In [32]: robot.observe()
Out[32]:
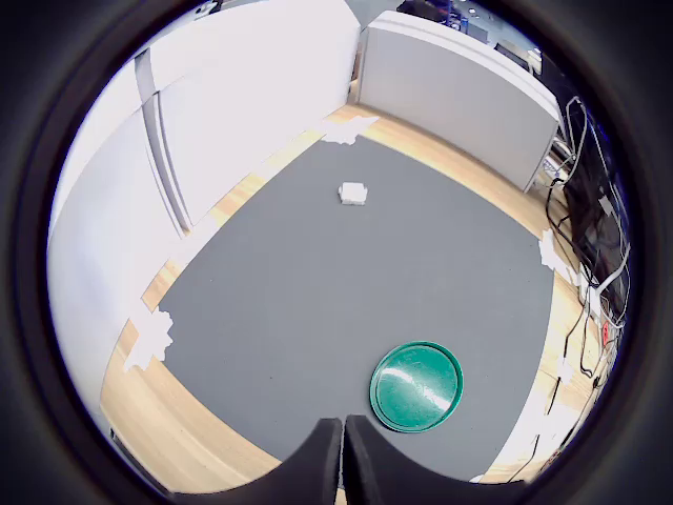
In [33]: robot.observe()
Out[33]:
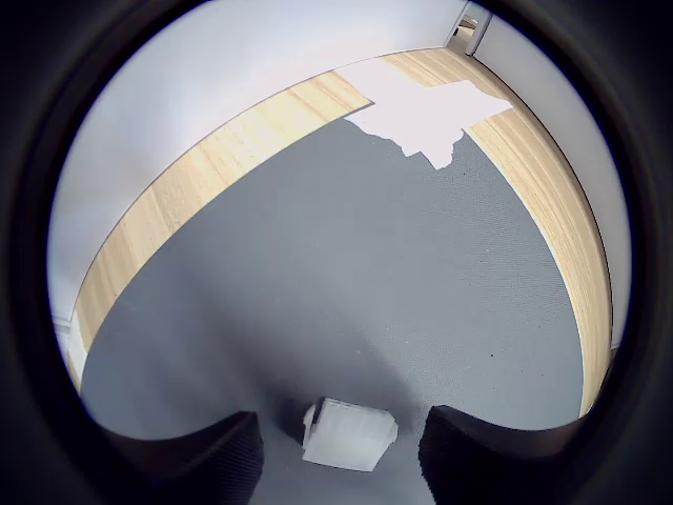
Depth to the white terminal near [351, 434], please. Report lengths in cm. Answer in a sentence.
Looking through the camera, the white terminal near [351, 434] is about 7.7 cm away.
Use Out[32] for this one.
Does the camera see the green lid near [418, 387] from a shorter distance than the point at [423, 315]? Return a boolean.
True
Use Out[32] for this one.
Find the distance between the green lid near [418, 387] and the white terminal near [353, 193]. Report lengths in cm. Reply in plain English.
Straight-line distance, the green lid near [418, 387] to the white terminal near [353, 193]: 21.0 cm.
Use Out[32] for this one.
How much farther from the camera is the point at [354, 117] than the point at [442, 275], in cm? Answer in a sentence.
How much farther the point at [354, 117] is than the point at [442, 275] from the camera: 14.3 cm.
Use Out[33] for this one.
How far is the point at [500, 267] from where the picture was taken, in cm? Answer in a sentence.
Seen from the camera, the point at [500, 267] lies at a depth of 10.2 cm.
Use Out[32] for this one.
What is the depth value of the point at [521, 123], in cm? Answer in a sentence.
From the look of it, the point at [521, 123] is 29.2 cm from the camera.
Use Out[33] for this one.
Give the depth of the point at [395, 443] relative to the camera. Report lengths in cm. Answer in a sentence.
The point at [395, 443] sits 8.5 cm from the camera.
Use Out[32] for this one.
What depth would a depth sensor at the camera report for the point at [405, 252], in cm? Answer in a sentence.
The distance between the lens and the point at [405, 252] is 29.5 cm.
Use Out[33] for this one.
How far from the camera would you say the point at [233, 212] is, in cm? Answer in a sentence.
The point at [233, 212] has a depth from the camera of 9.9 cm.
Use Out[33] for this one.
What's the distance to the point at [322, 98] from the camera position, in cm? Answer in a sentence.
Along the camera's viewing axis, the point at [322, 98] is 11.3 cm out.
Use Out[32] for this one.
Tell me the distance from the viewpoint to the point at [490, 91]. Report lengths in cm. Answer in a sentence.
From the lens, the point at [490, 91] is about 28.7 cm away.
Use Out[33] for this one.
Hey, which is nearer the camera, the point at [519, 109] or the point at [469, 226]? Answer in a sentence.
Comparing the point at [519, 109] with the point at [469, 226], the nearer to the camera is the point at [469, 226].
